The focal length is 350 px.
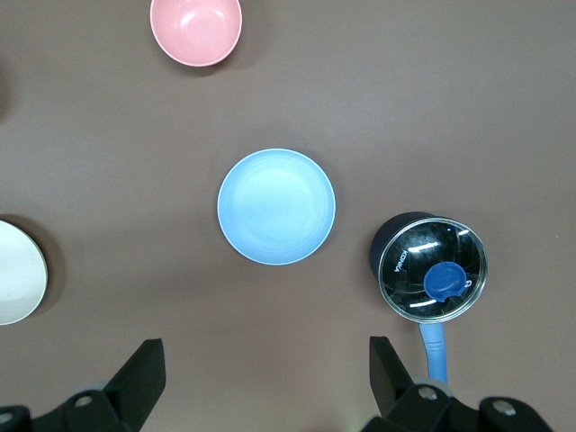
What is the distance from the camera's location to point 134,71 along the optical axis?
574 millimetres

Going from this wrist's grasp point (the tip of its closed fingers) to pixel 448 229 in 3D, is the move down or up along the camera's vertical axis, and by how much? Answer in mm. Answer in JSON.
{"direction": "up", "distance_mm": 41}

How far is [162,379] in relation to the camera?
14.5 cm

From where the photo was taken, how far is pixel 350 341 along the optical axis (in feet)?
2.109

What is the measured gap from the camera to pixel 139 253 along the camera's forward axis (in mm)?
622

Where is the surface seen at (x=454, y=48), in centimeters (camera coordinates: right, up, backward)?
(26.7, 27.6, -56.2)

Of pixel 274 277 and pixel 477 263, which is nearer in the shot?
pixel 477 263

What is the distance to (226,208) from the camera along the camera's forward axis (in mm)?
592

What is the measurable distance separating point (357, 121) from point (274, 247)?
0.256 metres

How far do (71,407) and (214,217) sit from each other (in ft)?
1.704

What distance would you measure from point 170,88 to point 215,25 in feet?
0.410

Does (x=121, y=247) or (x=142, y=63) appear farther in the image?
(x=121, y=247)

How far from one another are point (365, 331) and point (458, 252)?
223 mm

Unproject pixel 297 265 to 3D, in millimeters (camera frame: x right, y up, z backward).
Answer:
(13, -87, -625)

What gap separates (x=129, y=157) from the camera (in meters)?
0.598

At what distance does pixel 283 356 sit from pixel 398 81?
525mm

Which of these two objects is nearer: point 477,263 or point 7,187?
point 477,263

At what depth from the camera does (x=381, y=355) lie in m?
0.130

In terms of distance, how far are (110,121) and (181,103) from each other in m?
0.126

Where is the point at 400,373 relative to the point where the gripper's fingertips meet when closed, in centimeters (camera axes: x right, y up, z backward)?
(4.8, 0.7, 4.7)

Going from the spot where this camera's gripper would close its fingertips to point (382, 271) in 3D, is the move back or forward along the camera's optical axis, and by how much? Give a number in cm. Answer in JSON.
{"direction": "forward", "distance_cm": 38.2}

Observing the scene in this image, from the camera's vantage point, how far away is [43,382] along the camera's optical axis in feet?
2.161

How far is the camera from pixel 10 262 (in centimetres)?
59.8

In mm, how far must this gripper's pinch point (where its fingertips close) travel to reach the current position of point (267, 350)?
517

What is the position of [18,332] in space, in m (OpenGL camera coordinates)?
(-0.506, -0.214, -0.642)
